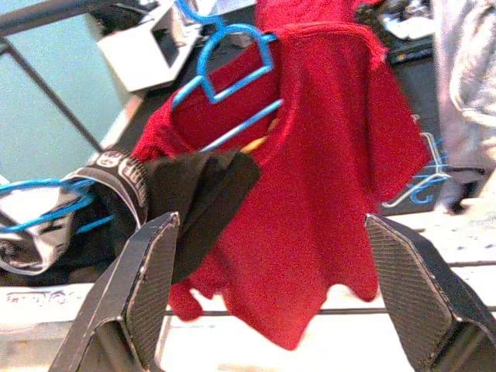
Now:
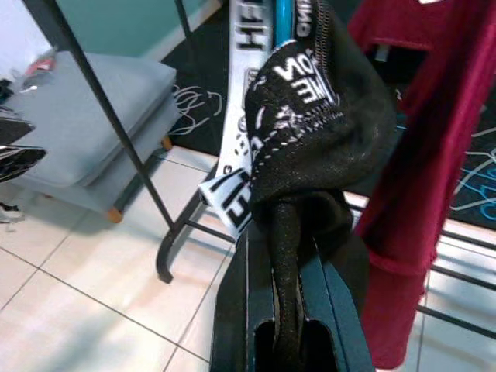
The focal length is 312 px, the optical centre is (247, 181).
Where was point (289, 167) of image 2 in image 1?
moved
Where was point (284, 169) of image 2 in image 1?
moved
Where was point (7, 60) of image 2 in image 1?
out of view
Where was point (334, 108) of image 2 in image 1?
moved
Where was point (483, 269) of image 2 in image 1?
hidden
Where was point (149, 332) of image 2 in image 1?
out of view
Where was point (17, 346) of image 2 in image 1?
out of view
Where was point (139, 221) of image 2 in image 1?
hidden
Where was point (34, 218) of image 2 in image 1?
out of view
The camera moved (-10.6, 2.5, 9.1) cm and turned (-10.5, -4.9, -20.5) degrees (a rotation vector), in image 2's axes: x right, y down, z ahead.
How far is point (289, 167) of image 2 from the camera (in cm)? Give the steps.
Same point in image 1: it moved, so can't triangulate
Estimated depth ≈ 7.8 cm
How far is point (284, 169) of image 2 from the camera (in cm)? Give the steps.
Same point in image 1: it moved, so can't triangulate
Estimated depth ≈ 7.8 cm
